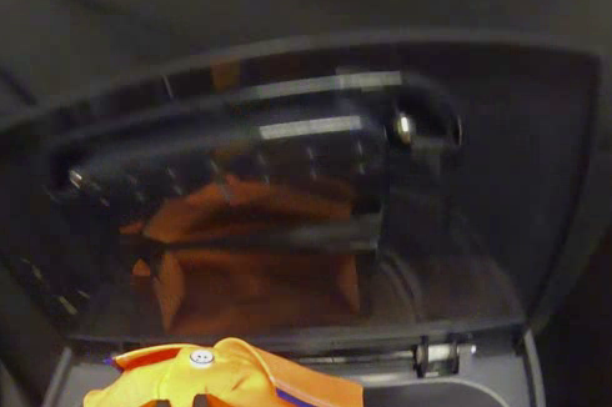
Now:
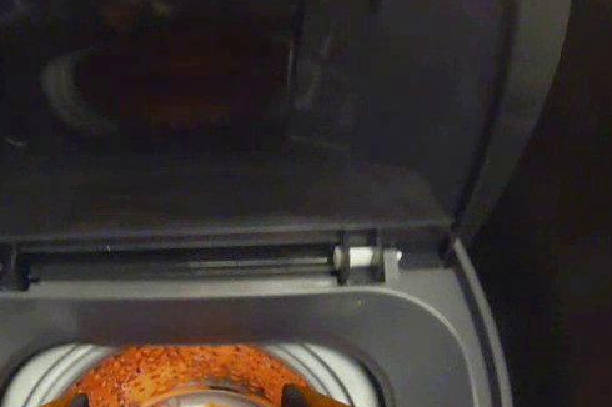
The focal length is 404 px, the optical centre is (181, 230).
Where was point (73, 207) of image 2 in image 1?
[196, 318]
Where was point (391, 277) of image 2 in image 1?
[464, 369]
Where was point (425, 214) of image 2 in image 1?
[500, 316]
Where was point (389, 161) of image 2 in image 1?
[467, 274]
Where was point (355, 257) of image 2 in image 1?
[434, 353]
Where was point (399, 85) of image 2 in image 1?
[478, 212]
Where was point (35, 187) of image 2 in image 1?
[163, 304]
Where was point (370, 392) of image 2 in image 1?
out of view
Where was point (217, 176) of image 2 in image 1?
[320, 297]
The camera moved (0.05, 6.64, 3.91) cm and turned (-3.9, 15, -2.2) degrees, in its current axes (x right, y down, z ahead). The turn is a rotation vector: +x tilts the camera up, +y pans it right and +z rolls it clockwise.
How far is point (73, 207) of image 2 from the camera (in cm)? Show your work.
Same point in image 1: (196, 318)
Lens distortion: too large to triangulate
Depth ≈ 23.4 cm
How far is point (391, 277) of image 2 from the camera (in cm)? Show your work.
Same point in image 1: (464, 369)
Lens distortion: too large to triangulate
Depth ≈ 22.1 cm
